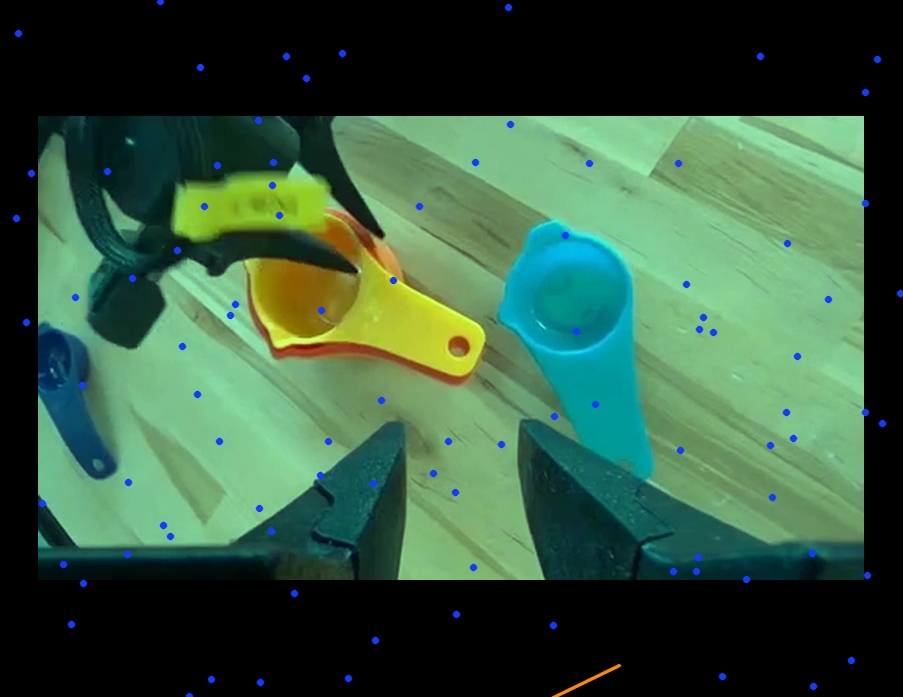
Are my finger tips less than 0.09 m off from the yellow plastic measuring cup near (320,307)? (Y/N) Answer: N.
